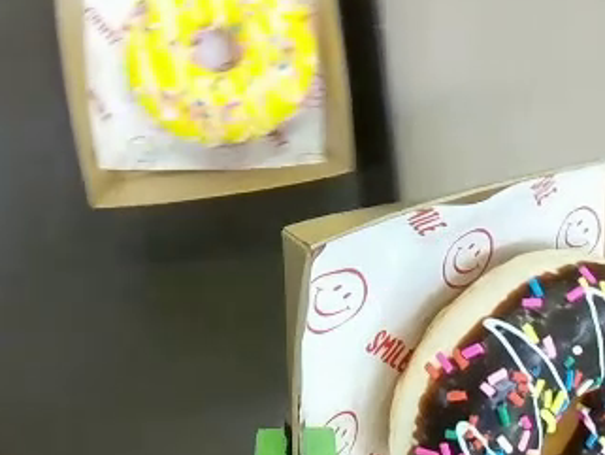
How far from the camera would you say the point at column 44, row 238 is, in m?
0.364 meters
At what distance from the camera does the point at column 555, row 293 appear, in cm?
16.4 centimeters
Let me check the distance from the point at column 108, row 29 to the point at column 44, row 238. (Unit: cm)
12.0 centimeters
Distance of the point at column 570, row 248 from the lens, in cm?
18.8 centimeters
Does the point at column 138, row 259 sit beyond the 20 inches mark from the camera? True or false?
false
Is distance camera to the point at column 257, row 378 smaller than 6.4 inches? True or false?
false
